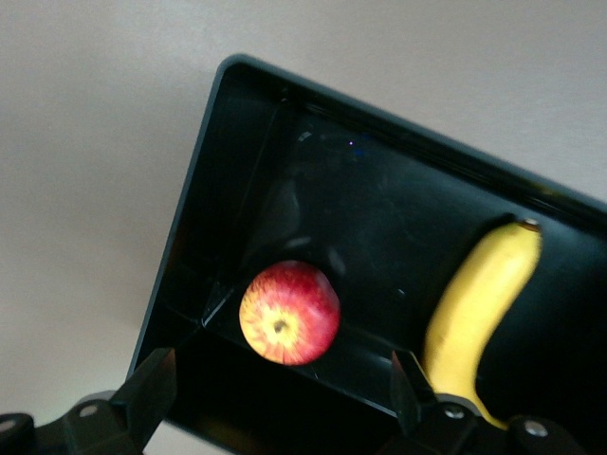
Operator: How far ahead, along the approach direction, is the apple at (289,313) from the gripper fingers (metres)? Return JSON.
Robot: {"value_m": 0.089}
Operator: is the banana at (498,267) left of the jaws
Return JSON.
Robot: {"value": false}
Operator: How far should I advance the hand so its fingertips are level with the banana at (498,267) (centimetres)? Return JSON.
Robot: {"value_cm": 8.7}
